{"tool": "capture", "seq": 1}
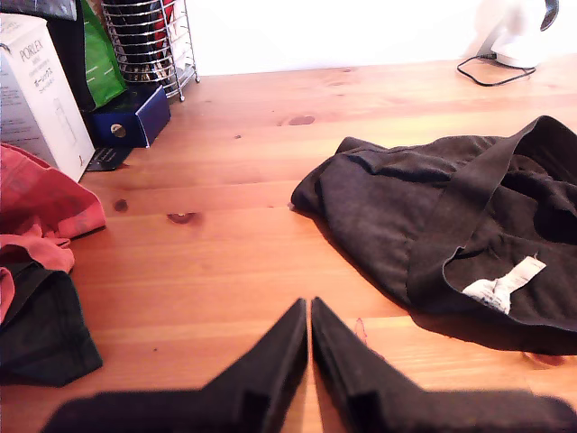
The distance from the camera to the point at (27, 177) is 29.6 centimeters.
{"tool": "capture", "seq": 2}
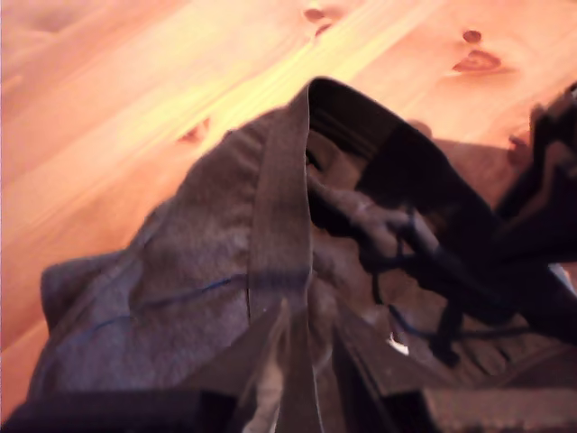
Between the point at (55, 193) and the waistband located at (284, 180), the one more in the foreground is the waistband located at (284, 180).
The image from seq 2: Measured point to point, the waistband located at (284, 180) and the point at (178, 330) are 10.4 centimeters apart.
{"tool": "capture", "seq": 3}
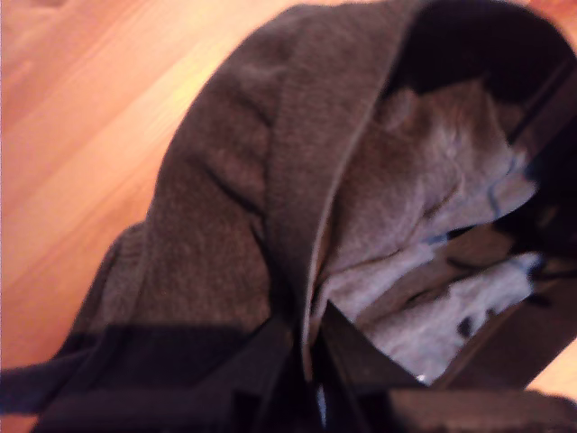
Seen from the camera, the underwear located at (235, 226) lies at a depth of 13.1 centimeters.
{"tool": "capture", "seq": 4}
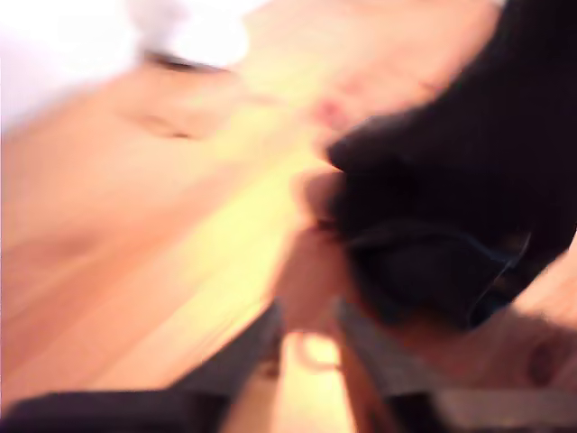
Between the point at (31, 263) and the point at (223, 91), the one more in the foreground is the point at (31, 263).
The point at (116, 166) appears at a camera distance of 42.3 centimeters.
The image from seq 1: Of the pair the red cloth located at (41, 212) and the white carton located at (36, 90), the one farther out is the white carton.
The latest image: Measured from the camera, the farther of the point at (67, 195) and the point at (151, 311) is the point at (67, 195).
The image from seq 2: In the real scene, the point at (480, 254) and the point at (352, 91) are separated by 12.8 centimeters, point to point.
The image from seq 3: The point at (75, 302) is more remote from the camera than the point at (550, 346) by 3.5 centimeters.
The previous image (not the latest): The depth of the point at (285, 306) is 12.5 centimeters.
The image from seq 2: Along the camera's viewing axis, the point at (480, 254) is 24.8 centimeters out.
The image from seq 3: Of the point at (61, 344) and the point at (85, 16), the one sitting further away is the point at (85, 16).
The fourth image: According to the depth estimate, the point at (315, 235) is 37.7 centimeters from the camera.
